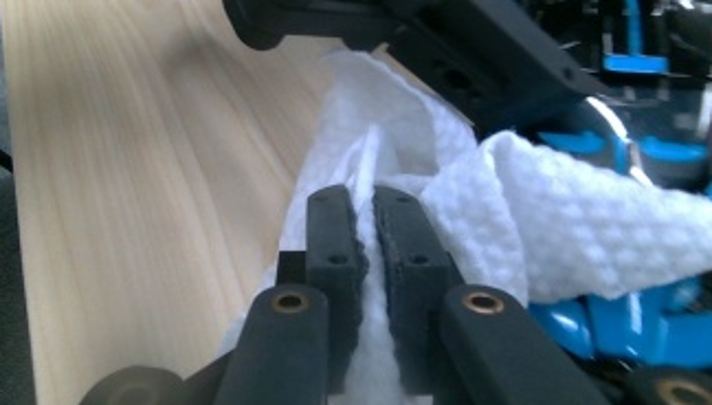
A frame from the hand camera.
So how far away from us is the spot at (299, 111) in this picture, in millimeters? 164 millimeters
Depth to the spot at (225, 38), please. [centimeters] 19.1 centimeters
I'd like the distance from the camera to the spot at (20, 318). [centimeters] 21.3 centimeters
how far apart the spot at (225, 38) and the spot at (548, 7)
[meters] 0.122 meters
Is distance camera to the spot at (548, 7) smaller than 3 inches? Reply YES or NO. NO
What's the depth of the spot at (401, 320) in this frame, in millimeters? 74 millimeters
